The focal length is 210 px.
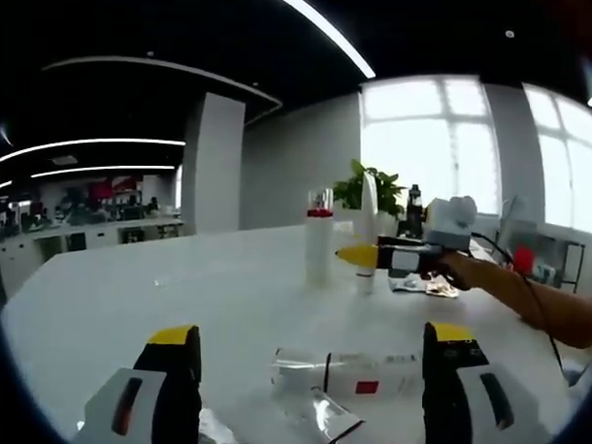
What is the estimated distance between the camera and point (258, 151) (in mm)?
3591

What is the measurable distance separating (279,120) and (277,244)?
10.094 feet

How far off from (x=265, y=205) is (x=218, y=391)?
343.0 cm

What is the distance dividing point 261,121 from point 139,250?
3.592 m

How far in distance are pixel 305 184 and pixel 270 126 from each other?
1.413 meters

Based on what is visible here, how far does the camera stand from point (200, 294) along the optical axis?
0.295 metres

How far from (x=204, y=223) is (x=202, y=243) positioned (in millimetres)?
1936

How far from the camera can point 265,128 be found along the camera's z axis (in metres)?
3.475

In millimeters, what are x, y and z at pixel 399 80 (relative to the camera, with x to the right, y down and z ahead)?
(1254, -1803, 1890)

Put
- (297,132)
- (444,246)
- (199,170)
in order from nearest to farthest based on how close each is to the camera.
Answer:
(444,246), (199,170), (297,132)

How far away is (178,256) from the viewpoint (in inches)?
20.95

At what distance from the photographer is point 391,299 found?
0.928 feet

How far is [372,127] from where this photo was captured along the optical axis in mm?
2206

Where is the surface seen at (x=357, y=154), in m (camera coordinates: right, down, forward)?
(0.738, -0.828, 2.333)

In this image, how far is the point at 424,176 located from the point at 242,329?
2273mm

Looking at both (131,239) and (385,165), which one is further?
(131,239)

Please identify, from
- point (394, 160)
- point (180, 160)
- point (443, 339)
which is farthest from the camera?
point (180, 160)

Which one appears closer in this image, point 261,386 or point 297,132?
point 261,386

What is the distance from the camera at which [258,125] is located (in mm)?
3599

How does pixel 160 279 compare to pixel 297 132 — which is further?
pixel 297 132

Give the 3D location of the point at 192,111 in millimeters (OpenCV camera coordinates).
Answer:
(-1610, -1719, 2568)

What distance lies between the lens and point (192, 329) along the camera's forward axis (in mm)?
91

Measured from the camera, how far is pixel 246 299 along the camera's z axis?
0.957 ft
